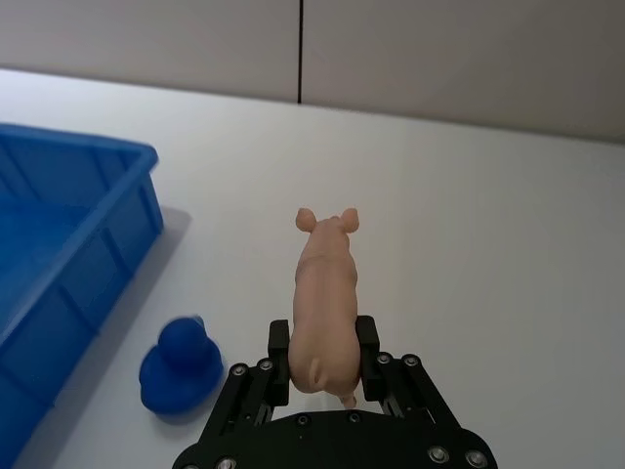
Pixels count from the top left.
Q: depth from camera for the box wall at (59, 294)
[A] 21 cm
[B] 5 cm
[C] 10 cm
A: [A]
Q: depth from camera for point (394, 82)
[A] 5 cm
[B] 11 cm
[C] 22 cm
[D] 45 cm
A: [D]
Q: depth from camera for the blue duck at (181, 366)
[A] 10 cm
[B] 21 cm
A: [B]
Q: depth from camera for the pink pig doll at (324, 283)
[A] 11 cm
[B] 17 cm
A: [B]
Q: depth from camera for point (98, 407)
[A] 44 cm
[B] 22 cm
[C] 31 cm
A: [B]
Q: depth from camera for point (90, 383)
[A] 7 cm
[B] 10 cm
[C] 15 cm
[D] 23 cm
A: [D]
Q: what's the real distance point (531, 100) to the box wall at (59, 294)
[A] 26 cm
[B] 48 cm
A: [B]
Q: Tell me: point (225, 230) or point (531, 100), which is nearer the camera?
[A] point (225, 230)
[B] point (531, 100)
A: [A]
